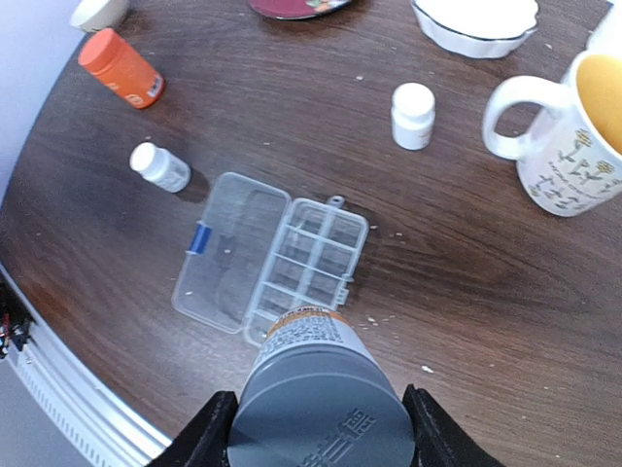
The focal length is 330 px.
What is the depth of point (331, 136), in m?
0.295
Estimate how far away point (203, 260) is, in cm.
29.9
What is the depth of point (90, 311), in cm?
32.2
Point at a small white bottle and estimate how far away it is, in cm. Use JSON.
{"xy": [162, 169], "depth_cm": 28.2}
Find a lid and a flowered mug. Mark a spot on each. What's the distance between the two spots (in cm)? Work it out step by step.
Lid: pixel (266, 257), depth ≈ 28.6 cm
Flowered mug: pixel (569, 165), depth ≈ 16.8 cm
Gap in the image plane ≈ 21.8 cm
Depth gap = 28.6 - 16.8 = 11.8 cm
Total distance = sqrt(gap in the image plane^2 + depth gap^2) = sqrt(21.8^2 + 11.8^2) = 24.8 cm
